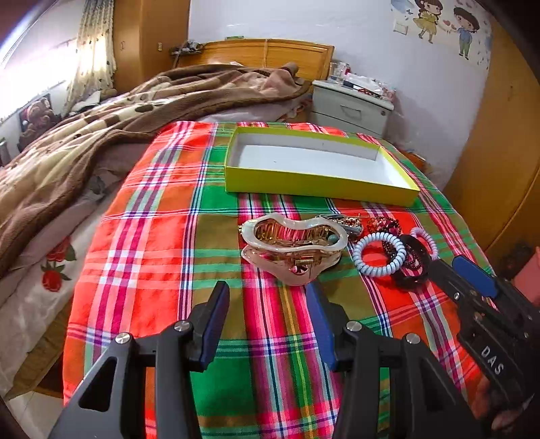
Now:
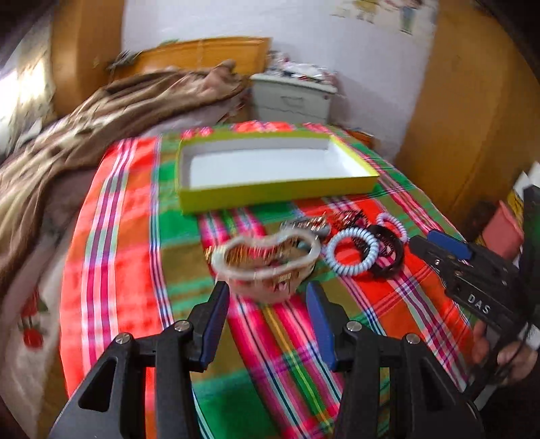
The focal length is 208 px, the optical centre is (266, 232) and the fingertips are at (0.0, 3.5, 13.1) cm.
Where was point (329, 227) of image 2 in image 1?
[362, 227]
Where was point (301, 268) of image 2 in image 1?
[323, 253]
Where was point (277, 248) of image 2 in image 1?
[307, 235]
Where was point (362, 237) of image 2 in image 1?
[392, 242]
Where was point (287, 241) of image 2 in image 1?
[316, 230]
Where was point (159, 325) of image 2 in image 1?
[178, 279]
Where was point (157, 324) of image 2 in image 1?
[177, 278]
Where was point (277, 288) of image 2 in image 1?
[298, 271]
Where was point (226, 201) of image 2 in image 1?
[269, 186]
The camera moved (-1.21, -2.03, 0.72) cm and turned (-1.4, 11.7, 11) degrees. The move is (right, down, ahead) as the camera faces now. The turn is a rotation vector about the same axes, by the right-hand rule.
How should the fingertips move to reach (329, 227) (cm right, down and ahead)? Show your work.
Same point in image 1: (362, 227)
Lens distortion: small
Corrected for the turn = (362, 227) rotated by (1.4, -11.7, -11) degrees = (312, 209)
Parallax in y = 209 − 227 = -18 px
Pixels from centre = 209 − 232 = -23 px
Depth = (focal length × move down − pixels from centre × move ahead) ÷ parallax = (208 × (-2.03) − (-23) × 0.72) ÷ (-18) = (-422.24 − (-16.56)) ÷ (-18) = -405.68 ÷ (-18) = 22.5 cm
Right of the camera ≈ 7.0 cm
Down from the camera ≈ -0.6 cm
From the fingertips = (right, down, depth) − fingertips = (7.0, -0.6, 22.5) − (0.0, 3.5, 13.1) = (7.0, -4.1, 9.4) cm
Would the fingertips close on that exact spot? no
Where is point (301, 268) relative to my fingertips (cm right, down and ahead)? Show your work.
Same point in image 1: (323, 253)
Lens distortion: small
Corrected for the turn = (323, 253) rotated by (1.4, -11.7, -11) degrees = (282, 240)
Parallax in y = 240 − 268 = -28 px
Pixels from centre = 240 − 232 = 8 px
Depth = (focal length × move down − pixels from centre × move ahead) ÷ parallax = (208 × (-2.03) − 8 × 0.72) ÷ (-28) = (-422.24 − 5.76) ÷ (-28) = -428 ÷ (-28) = 15.3 cm
Right of the camera = (x − centre x) × depth ÷ focal length = (301 − 266) × 15.3 ÷ 208 = 2.6 cm
Down from the camera = (y − centre y) × depth ÷ focal length = (268 − 232) × 15.3 ÷ 208 = 2.6 cm
From the fingertips = (right, down, depth) − fingertips = (2.6, 2.6, 15.3) − (0.0, 3.5, 13.1) = (2.6, -0.9, 2.2) cm
Would the fingertips close on that exact spot? no
